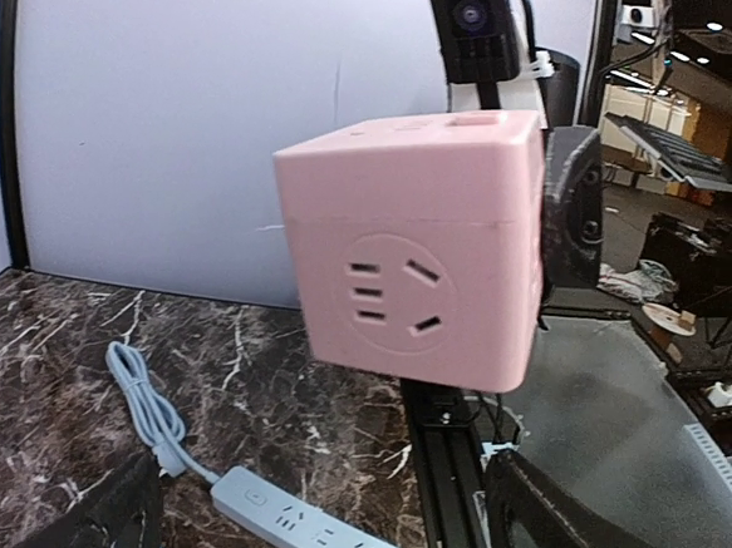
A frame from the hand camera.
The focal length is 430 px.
### Suppose a hand passes sideways just in front of the lens, blocking the pink block at (x=412, y=212) earlier than the white plug at (x=270, y=513). From which side, right or left, did it enter?
Right.

### If a tool sweeps the white plug at (x=270, y=513) rightward in the camera image, does the white plug at (x=270, y=513) get closer to the pink block at (x=412, y=212)?
Yes.

### Turn the image a quarter turn anticlockwise: which of the white plug at (x=270, y=513) or the pink block at (x=412, y=212) is then nearer the right-hand edge?
The white plug.

### Does the pink block at (x=412, y=212) miss out on being the less distant of it and the white plug at (x=270, y=513) from the lens?
No.

